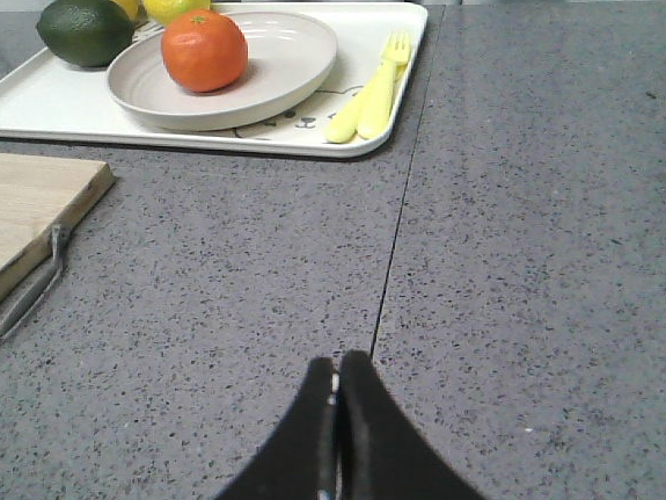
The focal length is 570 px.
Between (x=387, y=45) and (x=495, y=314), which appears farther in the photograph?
(x=387, y=45)

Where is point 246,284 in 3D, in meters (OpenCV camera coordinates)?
(-0.051, 0.020, 0.333)

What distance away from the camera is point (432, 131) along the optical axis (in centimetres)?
43.1

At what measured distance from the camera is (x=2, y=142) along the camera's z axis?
48.5 cm

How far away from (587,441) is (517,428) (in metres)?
0.03

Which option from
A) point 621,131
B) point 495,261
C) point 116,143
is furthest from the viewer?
point 116,143

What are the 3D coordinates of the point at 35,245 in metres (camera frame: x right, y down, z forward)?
(-0.184, -0.003, 0.357)

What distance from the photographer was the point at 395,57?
502 mm

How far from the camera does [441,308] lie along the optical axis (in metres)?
0.30

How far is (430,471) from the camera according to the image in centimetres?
7.3

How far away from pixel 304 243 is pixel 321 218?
0.080ft

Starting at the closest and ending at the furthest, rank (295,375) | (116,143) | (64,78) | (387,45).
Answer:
(295,375)
(116,143)
(387,45)
(64,78)

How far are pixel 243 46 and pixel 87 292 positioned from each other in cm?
25.6

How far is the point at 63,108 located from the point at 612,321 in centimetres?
47.0

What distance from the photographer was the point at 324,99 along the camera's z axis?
480 mm

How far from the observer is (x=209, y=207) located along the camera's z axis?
39.1 centimetres

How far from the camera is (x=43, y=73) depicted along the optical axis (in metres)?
0.57

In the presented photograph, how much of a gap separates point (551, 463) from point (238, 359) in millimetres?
154

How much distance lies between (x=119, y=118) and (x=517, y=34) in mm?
371

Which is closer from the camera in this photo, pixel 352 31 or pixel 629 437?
pixel 629 437

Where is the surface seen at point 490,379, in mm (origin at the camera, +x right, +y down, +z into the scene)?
(74, 61, 271)

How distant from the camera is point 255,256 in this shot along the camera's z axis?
13.75 inches

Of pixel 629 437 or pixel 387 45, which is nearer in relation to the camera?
pixel 629 437
